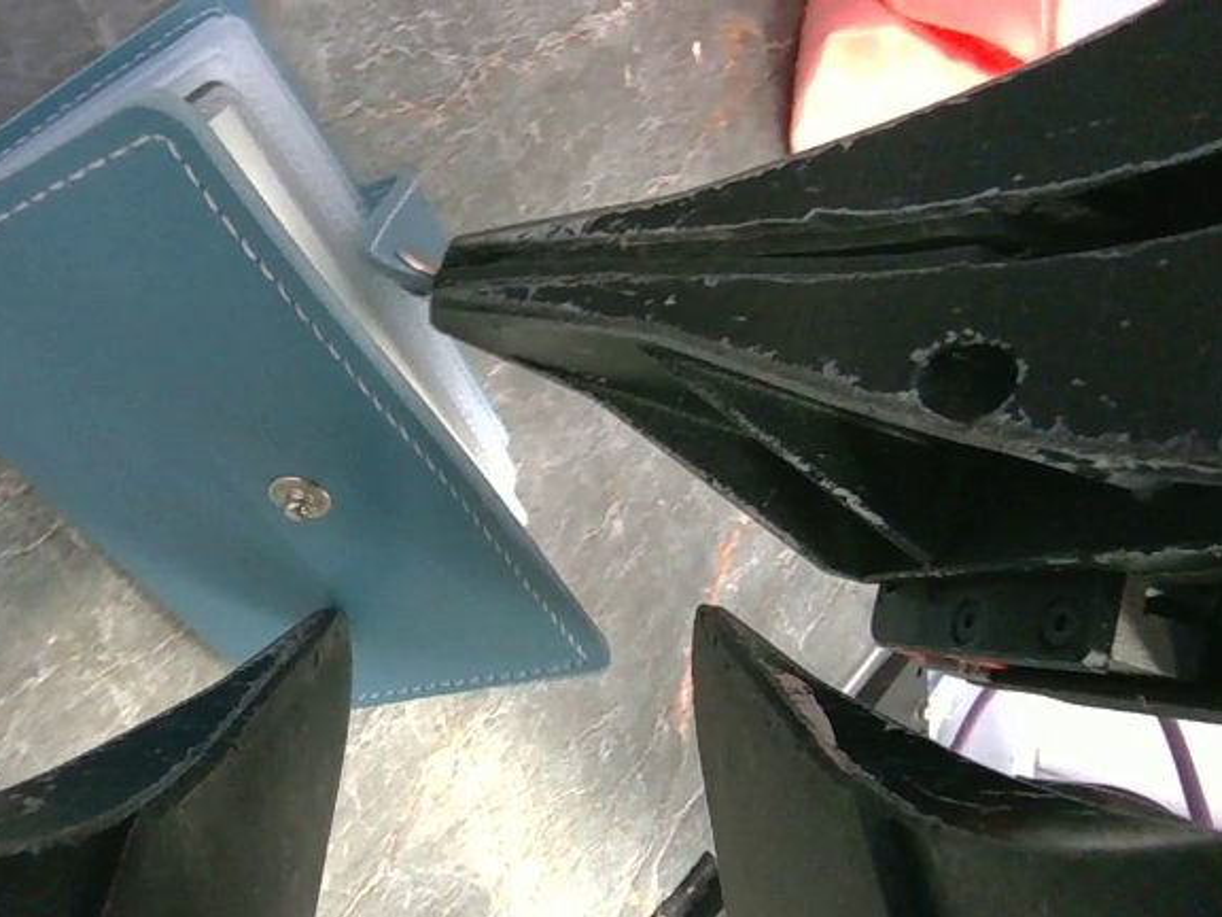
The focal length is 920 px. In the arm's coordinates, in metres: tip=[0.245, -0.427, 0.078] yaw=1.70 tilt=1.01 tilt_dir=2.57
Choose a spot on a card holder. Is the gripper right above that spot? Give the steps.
Card holder: at (100, 302)
Spot straight below the gripper: (518, 627)
Error right in the image: about -0.056 m
Error up in the image: about 0.051 m
Image right, in the arm's axes = (cos(yaw), sin(yaw)) = (cos(1.70), sin(1.70)) = (-0.129, 0.992)
Image up, in the arm's axes = (-sin(yaw), cos(yaw)) = (-0.992, -0.129)
Move = error right * image right + error up * image up = -0.056 * (-0.129, 0.992) + 0.051 * (-0.992, -0.129) = (-0.043, -0.062) m
New position = tip + move = (0.245, -0.427) + (-0.043, -0.062) = (0.202, -0.489) m
Length of the move = sqrt((-0.043)^2 + (-0.062)^2) = 0.075 m
Lined up (within 0.02 m)? 0.075 >= 0.02, so no
